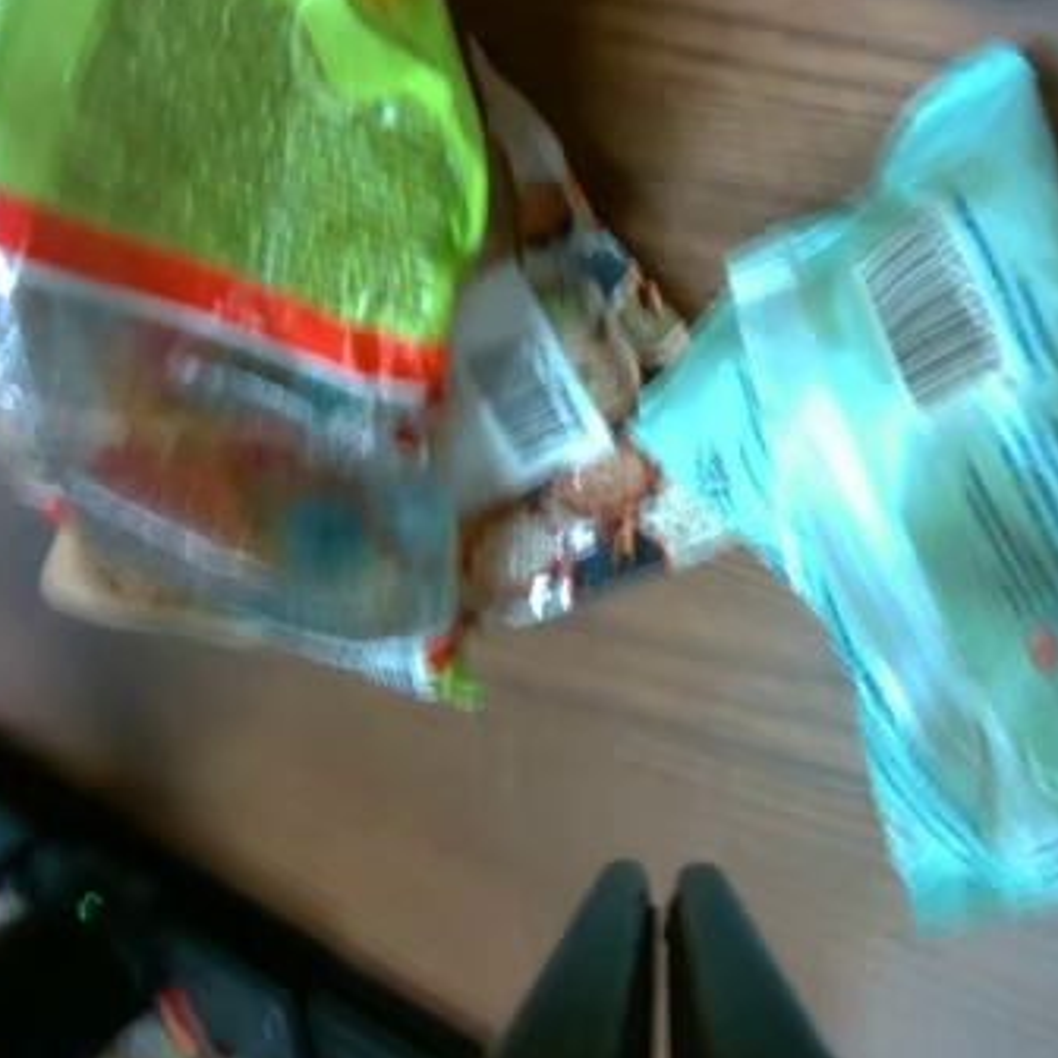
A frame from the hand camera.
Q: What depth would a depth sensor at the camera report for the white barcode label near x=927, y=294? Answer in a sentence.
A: The image puts the white barcode label near x=927, y=294 at a depth of 0.139 m.
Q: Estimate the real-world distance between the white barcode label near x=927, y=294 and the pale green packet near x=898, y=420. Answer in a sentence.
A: Going straight from the white barcode label near x=927, y=294 to the pale green packet near x=898, y=420 covers 0.017 m.
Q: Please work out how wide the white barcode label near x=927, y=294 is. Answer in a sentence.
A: A grasp on the white barcode label near x=927, y=294 requires a jaw opening of about 0.013 m.
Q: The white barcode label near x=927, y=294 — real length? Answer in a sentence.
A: The physical length of the white barcode label near x=927, y=294 comes to roughly 0.023 m.
